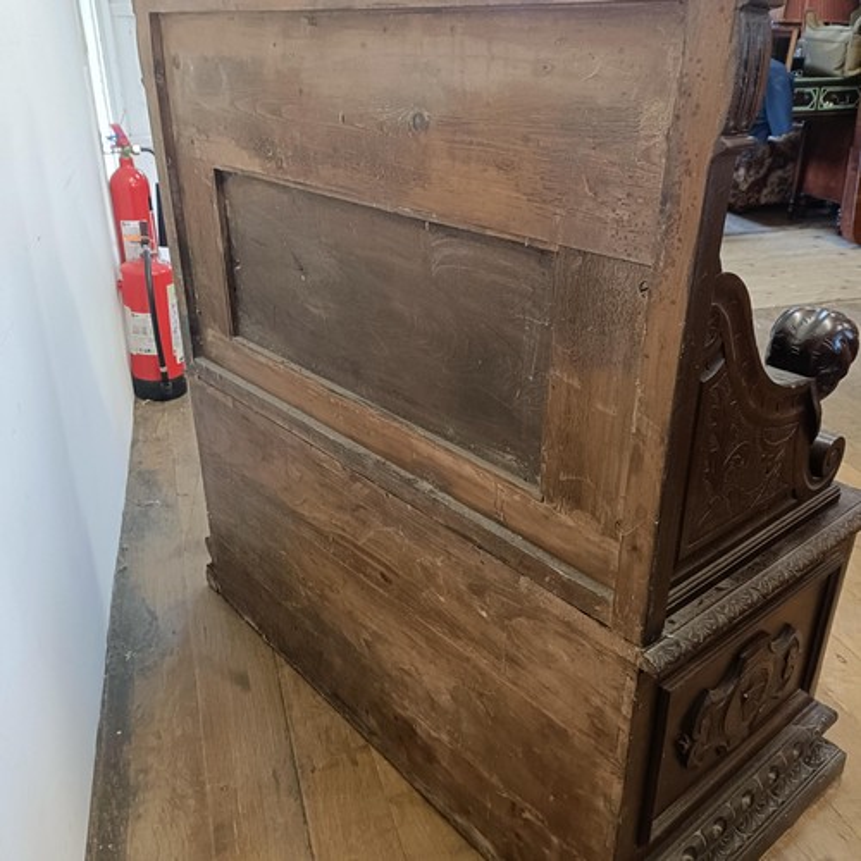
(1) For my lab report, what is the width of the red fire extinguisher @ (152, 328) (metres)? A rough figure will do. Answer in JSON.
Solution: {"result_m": 0.15}
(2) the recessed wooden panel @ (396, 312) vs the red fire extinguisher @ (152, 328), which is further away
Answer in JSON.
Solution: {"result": "red fire extinguisher"}
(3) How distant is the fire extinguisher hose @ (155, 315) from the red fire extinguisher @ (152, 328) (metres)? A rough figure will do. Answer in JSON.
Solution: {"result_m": 0.04}
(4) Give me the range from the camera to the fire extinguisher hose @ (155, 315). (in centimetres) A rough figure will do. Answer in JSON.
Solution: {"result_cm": 387}
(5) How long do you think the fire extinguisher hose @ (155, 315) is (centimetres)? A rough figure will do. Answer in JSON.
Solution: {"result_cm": 42}
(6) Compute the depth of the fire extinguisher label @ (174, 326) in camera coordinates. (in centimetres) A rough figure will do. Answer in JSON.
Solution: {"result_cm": 392}
